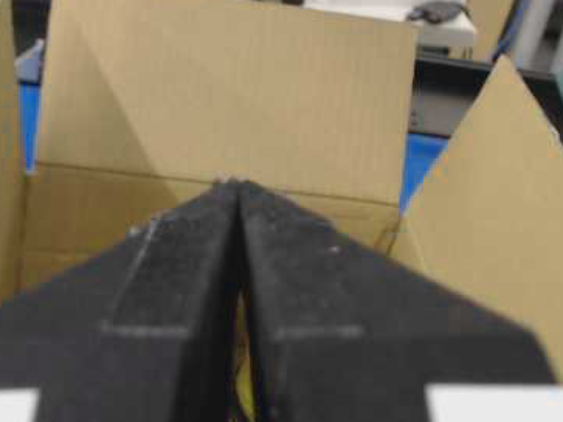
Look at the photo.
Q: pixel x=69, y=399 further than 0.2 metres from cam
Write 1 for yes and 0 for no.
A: 0
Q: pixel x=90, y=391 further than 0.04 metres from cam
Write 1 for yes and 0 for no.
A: 1
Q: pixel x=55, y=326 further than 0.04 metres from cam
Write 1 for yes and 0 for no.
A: 1
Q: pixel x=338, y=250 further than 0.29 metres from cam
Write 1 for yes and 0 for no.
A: 0
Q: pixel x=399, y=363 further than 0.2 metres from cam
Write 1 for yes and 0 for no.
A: 0
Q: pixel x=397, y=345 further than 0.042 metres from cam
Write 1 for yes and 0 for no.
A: 1
